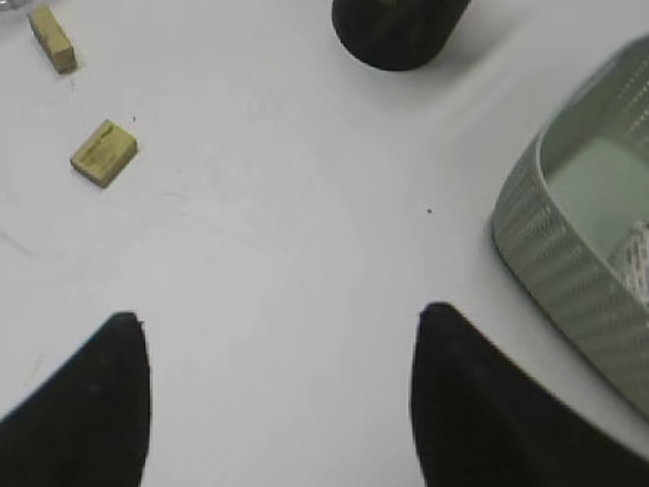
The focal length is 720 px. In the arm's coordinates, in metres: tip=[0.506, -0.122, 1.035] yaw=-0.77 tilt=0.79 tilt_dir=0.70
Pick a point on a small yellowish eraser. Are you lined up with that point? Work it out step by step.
Small yellowish eraser: at (107, 151)
Where the gripper would land, going straight down: (223, 440)
Offset right in the picture ≈ -0.066 m
Offset up in the picture ≈ 0.149 m
Picture right, in the arm's axes = (cos(yaw), sin(yaw)) = (cos(-0.77), sin(-0.77)) = (0.718, -0.696)
Picture up, in the arm's axes = (-sin(yaw), cos(yaw)) = (0.696, 0.718)
Move = offset right × picture right + offset up × picture up = -0.066 × (0.718, -0.696) + 0.149 × (0.696, 0.718) = (0.056, 0.153) m
New position = tip + move = (0.506, -0.122) + (0.056, 0.153) = (0.562, 0.031) m
Distance to move = √(0.056² + 0.153²) = 0.163 m
Lined up (within 0.02 m)? 0.163 ≥ 0.02, so no
